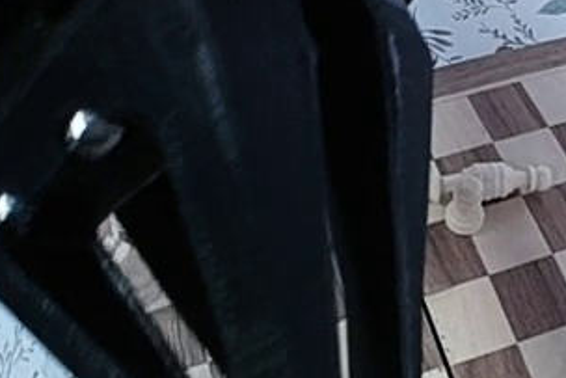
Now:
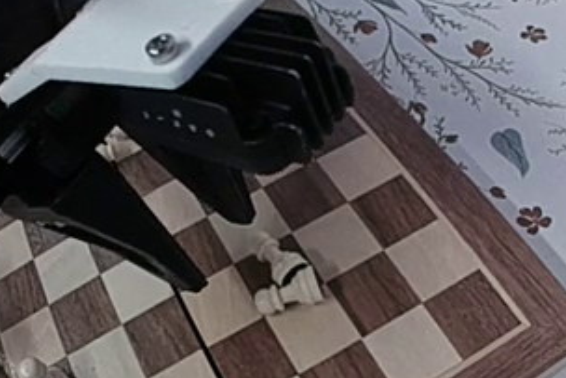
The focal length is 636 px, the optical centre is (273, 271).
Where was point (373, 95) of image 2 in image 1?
out of view
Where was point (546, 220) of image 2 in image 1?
out of view
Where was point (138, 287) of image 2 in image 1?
out of view
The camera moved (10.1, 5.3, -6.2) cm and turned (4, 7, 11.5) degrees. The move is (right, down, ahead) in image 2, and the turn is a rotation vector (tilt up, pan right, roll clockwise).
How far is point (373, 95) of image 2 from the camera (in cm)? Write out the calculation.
Match in image 1: out of view, so can't triangulate
Depth by eye ≈ 31.9 cm
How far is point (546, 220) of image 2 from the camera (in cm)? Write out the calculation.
Match in image 1: out of view, so can't triangulate
Depth by eye ≈ 29.5 cm
